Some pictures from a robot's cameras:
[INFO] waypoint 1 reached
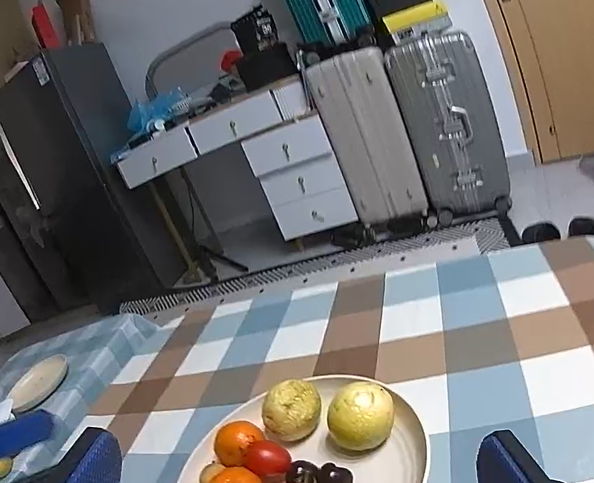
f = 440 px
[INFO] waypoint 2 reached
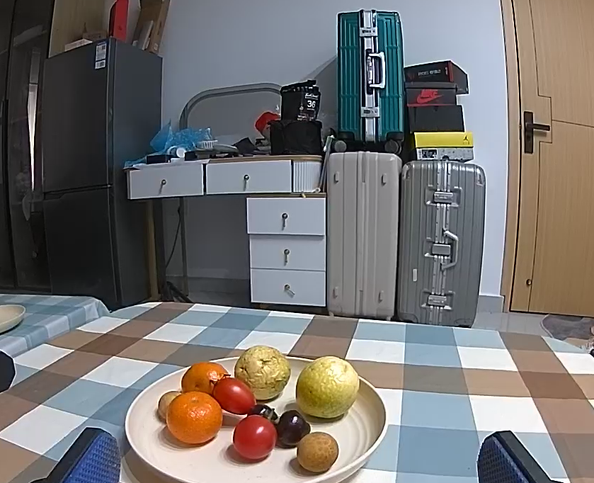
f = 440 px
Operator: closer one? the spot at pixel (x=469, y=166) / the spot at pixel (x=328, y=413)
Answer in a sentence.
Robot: In the comparison between the spot at pixel (x=469, y=166) and the spot at pixel (x=328, y=413), the closer to the camera is the spot at pixel (x=328, y=413).
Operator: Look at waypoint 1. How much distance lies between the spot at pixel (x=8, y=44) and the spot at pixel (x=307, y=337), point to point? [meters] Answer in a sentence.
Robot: A string stretched from the spot at pixel (x=8, y=44) to the spot at pixel (x=307, y=337) would measure 2.72 m.
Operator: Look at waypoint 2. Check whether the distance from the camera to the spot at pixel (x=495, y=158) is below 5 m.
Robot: Yes.
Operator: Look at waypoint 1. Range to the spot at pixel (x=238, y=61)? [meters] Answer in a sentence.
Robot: The range from the camera to the spot at pixel (x=238, y=61) is 1.73 m.
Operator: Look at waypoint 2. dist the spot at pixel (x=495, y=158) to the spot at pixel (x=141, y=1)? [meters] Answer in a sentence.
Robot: A string stretched from the spot at pixel (x=495, y=158) to the spot at pixel (x=141, y=1) would measure 2.30 m.
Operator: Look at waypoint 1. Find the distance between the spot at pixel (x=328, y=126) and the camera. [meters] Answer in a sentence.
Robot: The spot at pixel (x=328, y=126) has a depth from the camera of 1.68 m.
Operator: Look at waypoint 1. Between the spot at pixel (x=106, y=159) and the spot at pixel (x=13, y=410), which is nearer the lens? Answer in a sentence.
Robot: Of the spot at pixel (x=13, y=410) and the spot at pixel (x=106, y=159), the camera is closer to the spot at pixel (x=13, y=410).
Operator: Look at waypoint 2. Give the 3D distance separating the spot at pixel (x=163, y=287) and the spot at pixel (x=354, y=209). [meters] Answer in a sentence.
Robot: The Euclidean distance from the spot at pixel (x=163, y=287) to the spot at pixel (x=354, y=209) measures 1.20 m.
